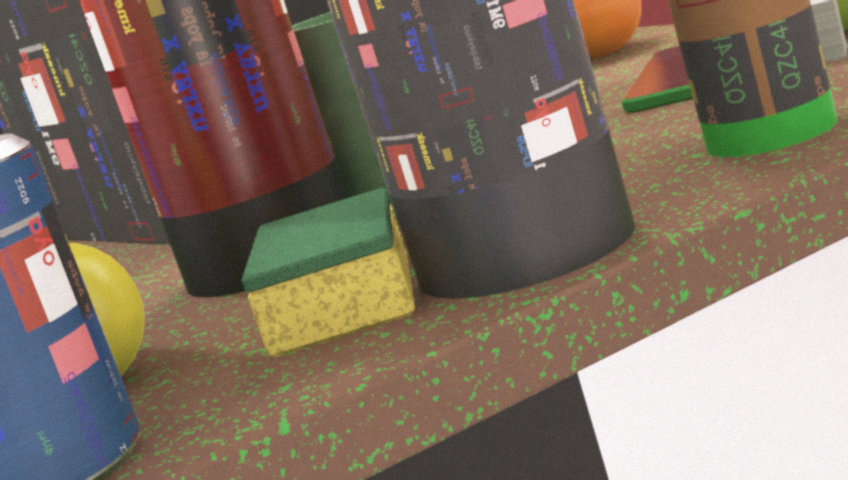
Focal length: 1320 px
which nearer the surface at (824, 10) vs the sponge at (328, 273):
The sponge at (328, 273).
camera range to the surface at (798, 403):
1.83 meters.
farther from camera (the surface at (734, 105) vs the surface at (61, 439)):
The surface at (734, 105).
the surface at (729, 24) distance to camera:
0.54 meters.
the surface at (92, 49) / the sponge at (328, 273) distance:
0.32 meters.
